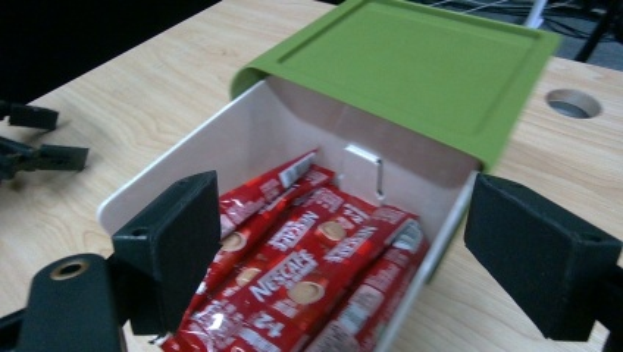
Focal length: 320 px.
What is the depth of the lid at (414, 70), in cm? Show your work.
Physical size ≈ 13.7 cm
Edges: (292, 35), (525, 102)
Size in pixels = √((525 - 292)² + (102 - 35)²) = 242 px
Depth = focal length × physical size / size in pixels = 320 × 13.7 / 242 = 18.1 cm
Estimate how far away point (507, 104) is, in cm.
14.7
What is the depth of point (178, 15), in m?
0.734
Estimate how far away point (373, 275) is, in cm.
16.4
